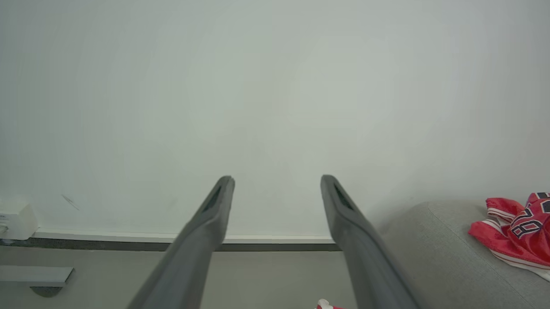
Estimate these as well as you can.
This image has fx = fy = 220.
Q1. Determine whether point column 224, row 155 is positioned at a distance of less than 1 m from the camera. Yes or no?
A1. Yes

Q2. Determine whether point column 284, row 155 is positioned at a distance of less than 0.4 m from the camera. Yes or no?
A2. No

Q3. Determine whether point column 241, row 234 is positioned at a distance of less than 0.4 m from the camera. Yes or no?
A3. No

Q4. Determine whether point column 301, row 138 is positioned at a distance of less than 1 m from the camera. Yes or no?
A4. Yes

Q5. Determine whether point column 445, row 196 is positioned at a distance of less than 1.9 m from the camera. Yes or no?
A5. Yes

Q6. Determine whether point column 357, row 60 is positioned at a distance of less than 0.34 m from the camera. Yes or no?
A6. No

